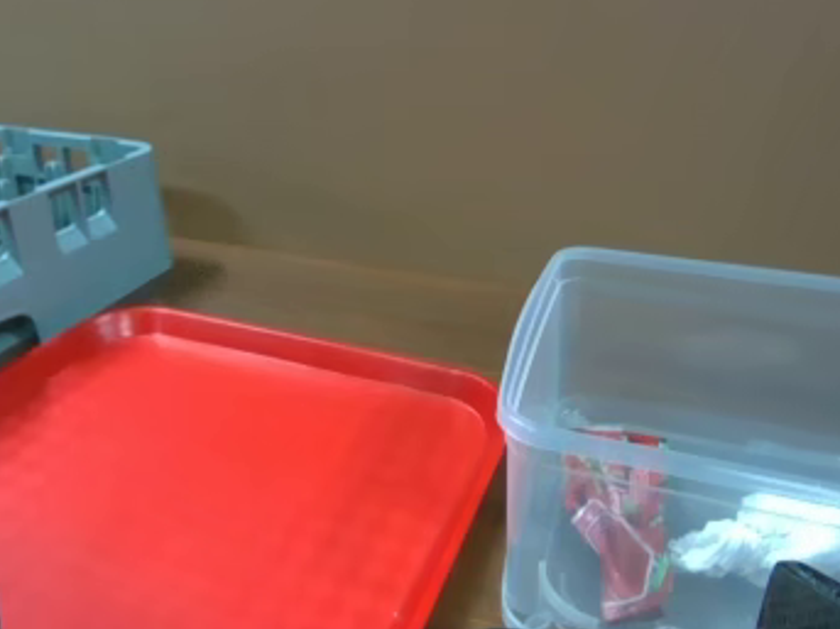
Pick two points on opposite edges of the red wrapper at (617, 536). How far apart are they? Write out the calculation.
Actual size ≈ 2.9 cm
Opposite edges: (587, 539), (668, 533)
Size in pixels = √((668 - 587)² + (539 - 533)²) = 81 px
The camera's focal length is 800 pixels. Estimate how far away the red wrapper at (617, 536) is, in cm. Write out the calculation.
Depth = focal length × actual size / size in pixels = 800 × 2.9 / 81 = 28.6 cm
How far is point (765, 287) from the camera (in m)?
0.389
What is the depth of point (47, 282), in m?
0.534
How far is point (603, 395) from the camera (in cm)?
44.8
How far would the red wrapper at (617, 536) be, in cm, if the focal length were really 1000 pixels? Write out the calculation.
Depth = focal length × actual size / size in pixels = 1000 × 2.9 / 81 = 35.8 cm
